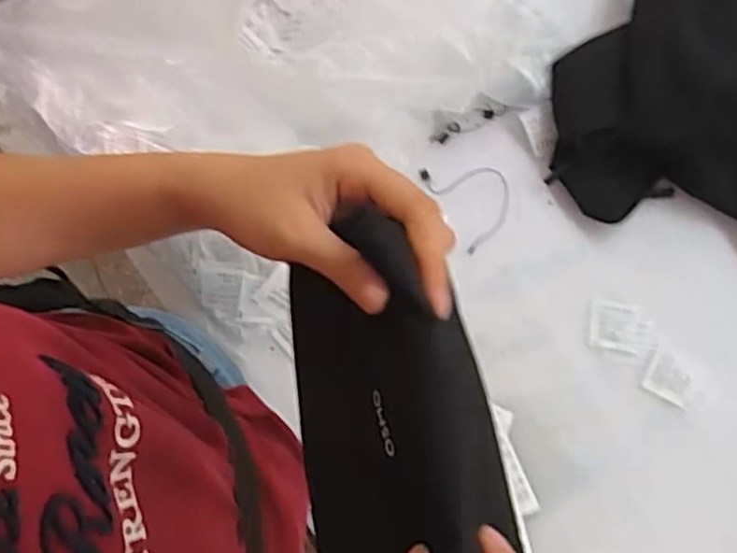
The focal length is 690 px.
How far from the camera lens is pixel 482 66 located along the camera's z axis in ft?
1.843

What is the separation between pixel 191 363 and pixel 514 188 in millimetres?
328

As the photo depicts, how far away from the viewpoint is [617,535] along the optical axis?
1.776 ft

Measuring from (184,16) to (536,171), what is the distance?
32.2 cm

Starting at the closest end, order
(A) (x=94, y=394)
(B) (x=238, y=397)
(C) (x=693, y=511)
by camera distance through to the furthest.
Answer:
(A) (x=94, y=394)
(B) (x=238, y=397)
(C) (x=693, y=511)

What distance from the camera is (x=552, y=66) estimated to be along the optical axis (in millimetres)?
614

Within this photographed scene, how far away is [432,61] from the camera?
529 millimetres

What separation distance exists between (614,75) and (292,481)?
423mm

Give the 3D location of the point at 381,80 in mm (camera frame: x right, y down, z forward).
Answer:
(9, -144, 509)

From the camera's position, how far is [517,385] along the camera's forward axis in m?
0.566

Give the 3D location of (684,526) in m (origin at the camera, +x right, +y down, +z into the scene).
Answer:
(0.245, 0.194, 0.545)

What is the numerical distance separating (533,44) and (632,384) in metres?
0.301

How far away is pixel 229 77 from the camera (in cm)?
50.3

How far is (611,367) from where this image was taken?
57.1 cm

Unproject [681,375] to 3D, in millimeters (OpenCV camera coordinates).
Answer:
(254, 80, 572)

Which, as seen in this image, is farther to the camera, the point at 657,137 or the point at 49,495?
the point at 657,137

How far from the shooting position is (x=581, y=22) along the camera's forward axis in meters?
0.642

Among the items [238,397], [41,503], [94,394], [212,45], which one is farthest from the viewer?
[212,45]

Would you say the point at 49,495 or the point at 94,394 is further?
the point at 94,394

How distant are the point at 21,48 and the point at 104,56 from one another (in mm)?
96

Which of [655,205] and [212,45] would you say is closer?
[212,45]

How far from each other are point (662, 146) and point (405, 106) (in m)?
0.216

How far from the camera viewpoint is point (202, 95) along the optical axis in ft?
1.718
